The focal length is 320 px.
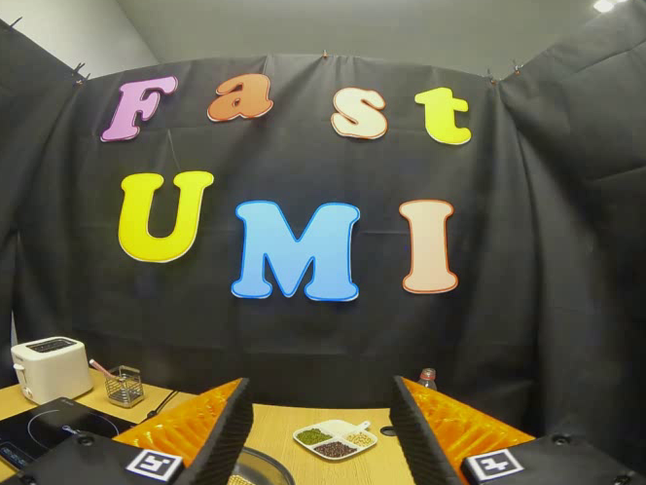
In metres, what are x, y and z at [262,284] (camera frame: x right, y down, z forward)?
(-0.170, 0.134, 0.856)

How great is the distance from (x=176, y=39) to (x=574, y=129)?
2.798 m

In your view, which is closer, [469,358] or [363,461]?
[363,461]

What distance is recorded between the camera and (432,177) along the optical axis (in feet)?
3.032

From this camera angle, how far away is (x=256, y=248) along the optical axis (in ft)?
2.869

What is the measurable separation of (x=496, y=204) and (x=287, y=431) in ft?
3.093

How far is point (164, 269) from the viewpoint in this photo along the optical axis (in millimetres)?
859

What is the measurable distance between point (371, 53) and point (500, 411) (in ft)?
9.191

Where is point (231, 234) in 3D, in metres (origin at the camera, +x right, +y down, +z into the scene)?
(-0.268, -0.028, 0.885)

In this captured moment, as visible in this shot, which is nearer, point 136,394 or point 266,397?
point 136,394

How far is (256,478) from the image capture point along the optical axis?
41.0 cm

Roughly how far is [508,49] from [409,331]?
2.595 m

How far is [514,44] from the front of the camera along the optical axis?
1.654 meters

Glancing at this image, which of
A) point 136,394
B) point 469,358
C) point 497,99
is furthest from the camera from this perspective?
point 497,99

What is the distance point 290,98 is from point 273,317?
32.20 inches

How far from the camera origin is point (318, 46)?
2117 mm

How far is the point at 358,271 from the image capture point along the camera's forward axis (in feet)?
2.847

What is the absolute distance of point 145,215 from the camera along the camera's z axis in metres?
0.878

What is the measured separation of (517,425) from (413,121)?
1163mm

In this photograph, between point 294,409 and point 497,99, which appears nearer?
point 294,409

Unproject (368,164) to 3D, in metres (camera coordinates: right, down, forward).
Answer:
(0.139, -0.274, 0.932)

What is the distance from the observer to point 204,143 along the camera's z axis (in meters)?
0.942

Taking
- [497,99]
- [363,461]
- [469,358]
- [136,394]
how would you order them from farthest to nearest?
[497,99]
[469,358]
[136,394]
[363,461]
